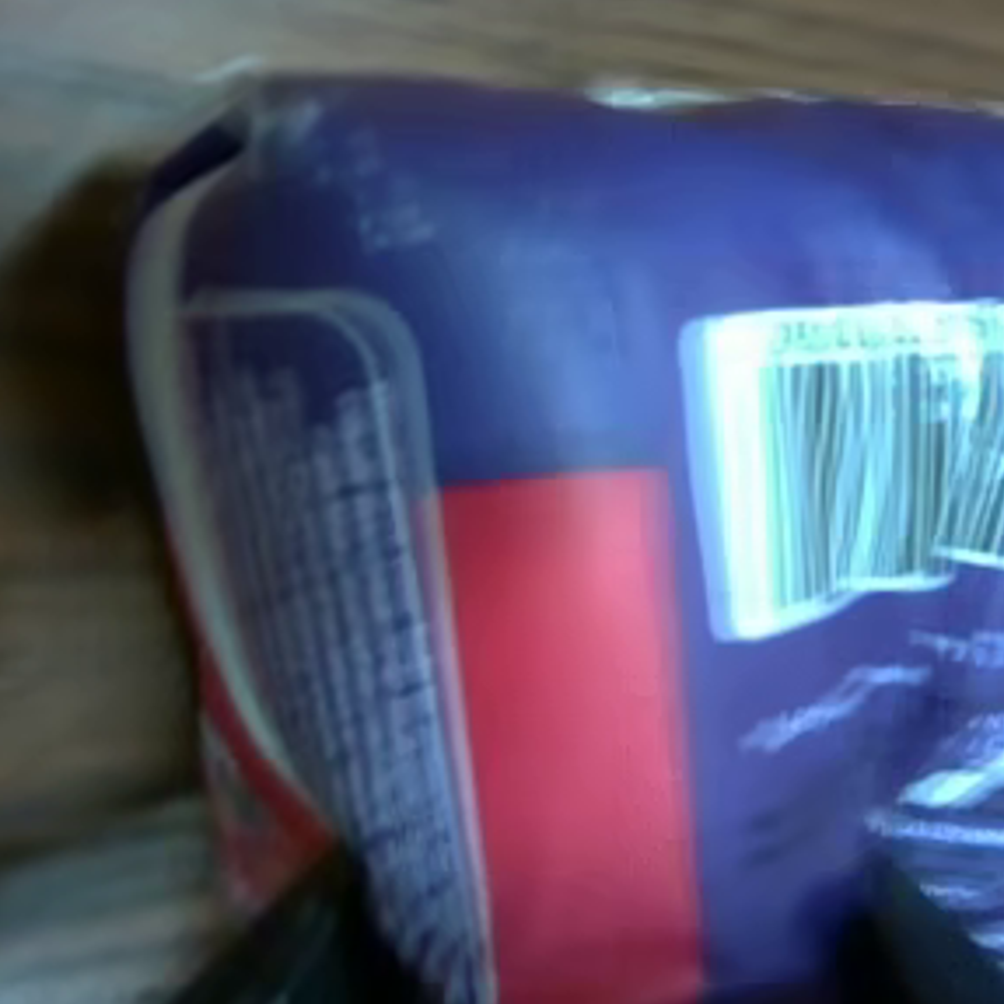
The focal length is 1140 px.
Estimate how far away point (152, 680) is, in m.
0.106
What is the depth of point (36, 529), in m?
0.098
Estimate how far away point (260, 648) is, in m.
0.074
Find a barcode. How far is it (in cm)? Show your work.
Pixel: (879, 411)
Edges: (880, 304), (897, 587)
Span in pixels = √((897 - 880)² + (587 - 304)²) = 284 px
Actual span ≈ 1.9 cm
Distance = focal length × actual span / span in pixels = 1140 × 1.9 / 284 = 7.6 cm
